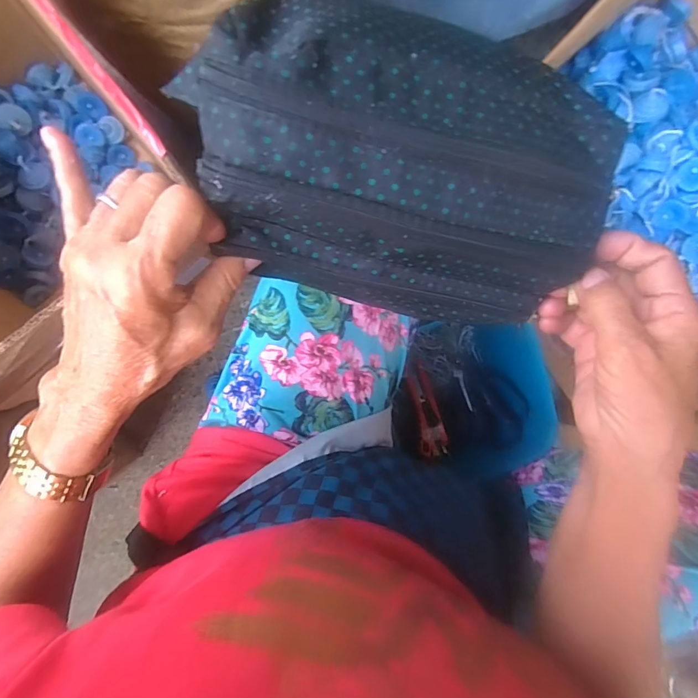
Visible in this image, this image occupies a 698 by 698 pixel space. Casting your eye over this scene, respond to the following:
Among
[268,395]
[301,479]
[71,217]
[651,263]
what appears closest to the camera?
[71,217]

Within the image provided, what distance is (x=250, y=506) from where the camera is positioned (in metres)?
0.311

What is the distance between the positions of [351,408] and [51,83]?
0.601 m

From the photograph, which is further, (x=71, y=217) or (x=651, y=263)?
(x=651, y=263)

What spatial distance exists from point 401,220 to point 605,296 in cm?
11.7

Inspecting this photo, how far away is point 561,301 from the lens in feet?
0.881

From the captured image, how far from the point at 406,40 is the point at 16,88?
597mm

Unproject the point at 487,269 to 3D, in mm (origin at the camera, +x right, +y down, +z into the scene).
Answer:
(76, -44, 242)

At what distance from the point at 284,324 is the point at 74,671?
0.234m

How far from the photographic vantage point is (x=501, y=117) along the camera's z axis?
0.707 ft

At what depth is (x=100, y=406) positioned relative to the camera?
0.220 m

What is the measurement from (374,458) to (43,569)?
0.213 meters

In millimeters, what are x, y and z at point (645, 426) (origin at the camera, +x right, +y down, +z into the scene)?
(147, 38, 222)

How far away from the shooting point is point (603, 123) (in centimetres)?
23.0

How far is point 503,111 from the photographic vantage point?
0.709ft

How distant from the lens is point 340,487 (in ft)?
1.020

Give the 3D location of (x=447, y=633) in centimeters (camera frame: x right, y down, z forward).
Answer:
(4.4, 12.8, 20.4)

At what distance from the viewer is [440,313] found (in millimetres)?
281

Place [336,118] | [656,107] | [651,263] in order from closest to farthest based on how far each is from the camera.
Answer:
[336,118] < [651,263] < [656,107]

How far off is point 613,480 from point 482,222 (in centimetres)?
15.8

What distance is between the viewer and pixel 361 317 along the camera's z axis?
0.347 meters

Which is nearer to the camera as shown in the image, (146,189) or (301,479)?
(146,189)

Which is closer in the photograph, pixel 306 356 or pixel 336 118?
pixel 336 118
